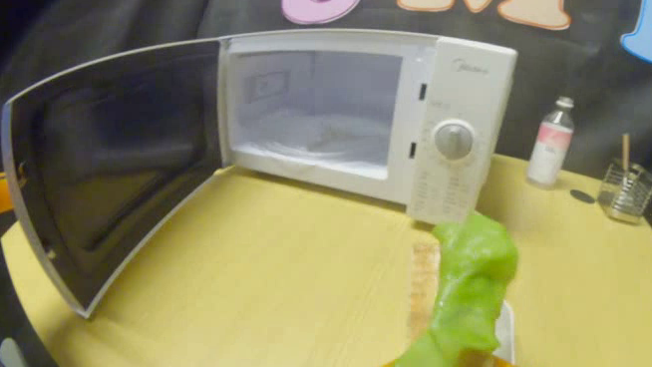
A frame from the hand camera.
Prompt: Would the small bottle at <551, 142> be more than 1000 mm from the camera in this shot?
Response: No

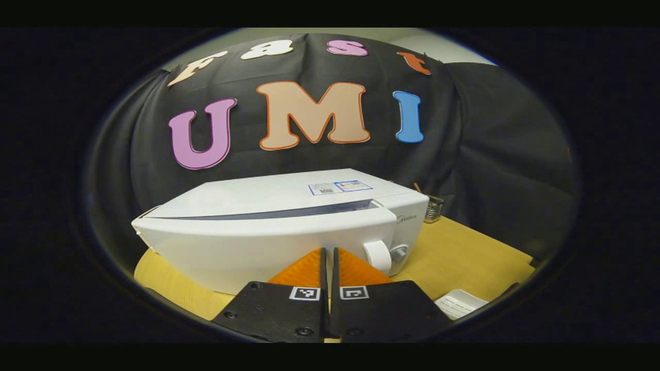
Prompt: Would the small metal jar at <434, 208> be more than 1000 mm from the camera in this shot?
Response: No

